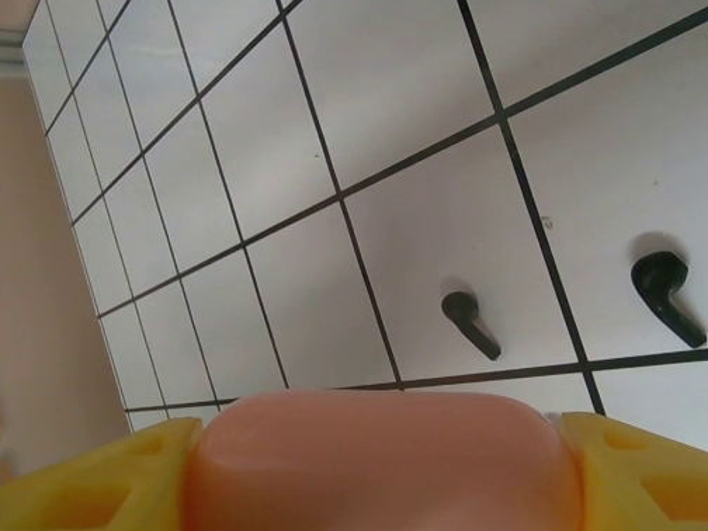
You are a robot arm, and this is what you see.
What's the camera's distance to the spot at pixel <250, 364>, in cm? 38.0 cm.
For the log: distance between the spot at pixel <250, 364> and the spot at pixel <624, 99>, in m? 0.285 m.
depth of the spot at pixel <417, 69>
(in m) 0.232 m.
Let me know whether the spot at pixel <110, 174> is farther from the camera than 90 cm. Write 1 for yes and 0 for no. 0
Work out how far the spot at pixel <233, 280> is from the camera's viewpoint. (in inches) 14.8 in.
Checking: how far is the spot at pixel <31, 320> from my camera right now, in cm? 59.8 cm.
